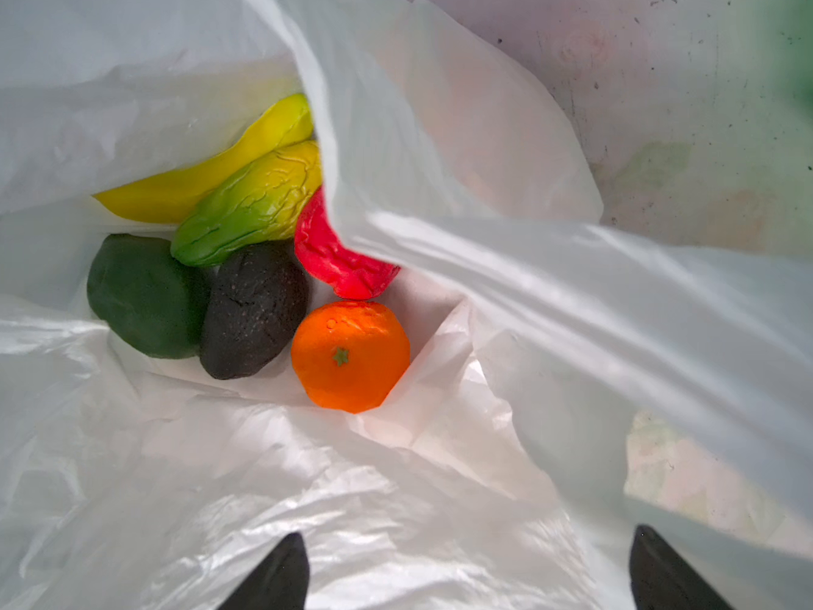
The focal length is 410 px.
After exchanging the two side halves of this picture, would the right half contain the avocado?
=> yes
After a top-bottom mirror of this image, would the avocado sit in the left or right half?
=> left
